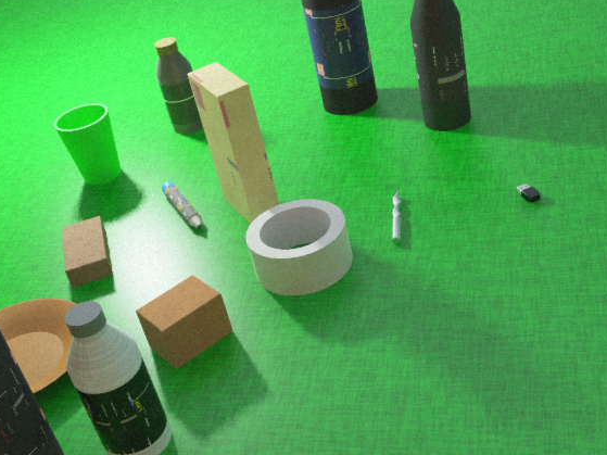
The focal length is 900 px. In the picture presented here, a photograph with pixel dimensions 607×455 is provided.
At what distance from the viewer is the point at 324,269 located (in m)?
0.91

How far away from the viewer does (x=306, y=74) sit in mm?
1358

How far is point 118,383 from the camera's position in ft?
2.38

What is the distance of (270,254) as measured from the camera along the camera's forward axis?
0.91 metres

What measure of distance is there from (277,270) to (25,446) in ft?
0.98

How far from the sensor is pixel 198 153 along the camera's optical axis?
1.22 metres

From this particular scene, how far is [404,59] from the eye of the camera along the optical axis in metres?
1.33

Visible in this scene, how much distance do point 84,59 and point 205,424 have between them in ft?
3.21

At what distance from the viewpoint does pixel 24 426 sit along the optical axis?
0.73 m

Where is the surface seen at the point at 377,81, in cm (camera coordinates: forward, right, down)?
(128.9, 10.5, -20.7)

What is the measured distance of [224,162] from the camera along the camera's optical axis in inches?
40.72

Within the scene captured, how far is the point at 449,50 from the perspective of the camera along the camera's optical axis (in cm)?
107.6

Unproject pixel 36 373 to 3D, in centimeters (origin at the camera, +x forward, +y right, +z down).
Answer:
(89.7, -26.6, 14.5)

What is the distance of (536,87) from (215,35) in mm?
616

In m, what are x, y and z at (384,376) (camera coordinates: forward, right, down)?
(0.801, 0.072, 0.132)
